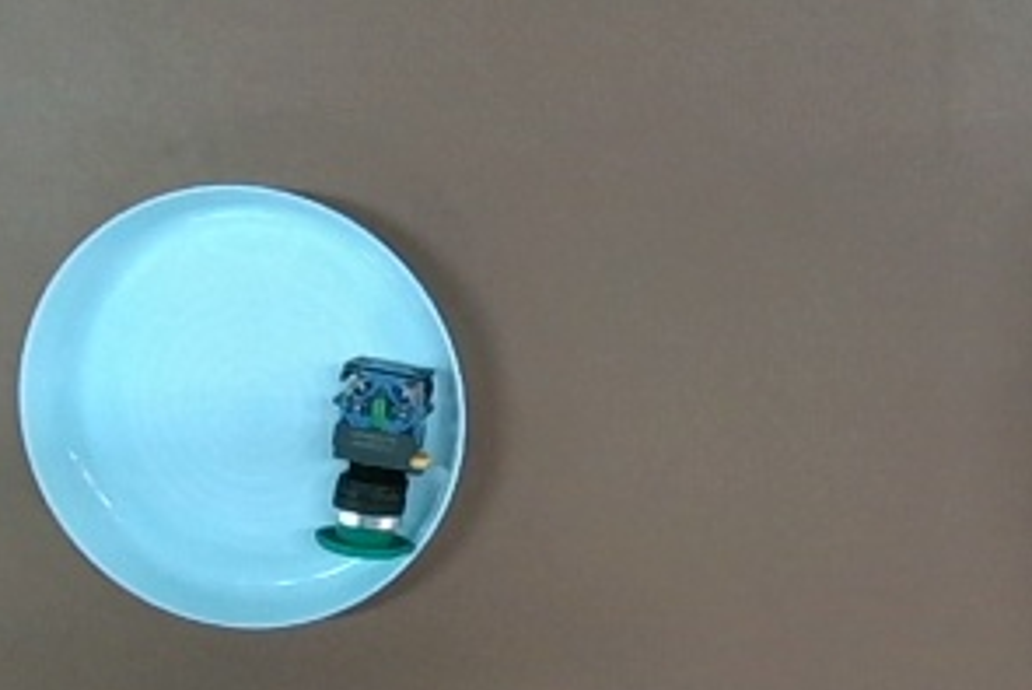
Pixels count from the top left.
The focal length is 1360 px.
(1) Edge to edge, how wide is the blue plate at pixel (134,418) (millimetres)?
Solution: approx. 186 mm
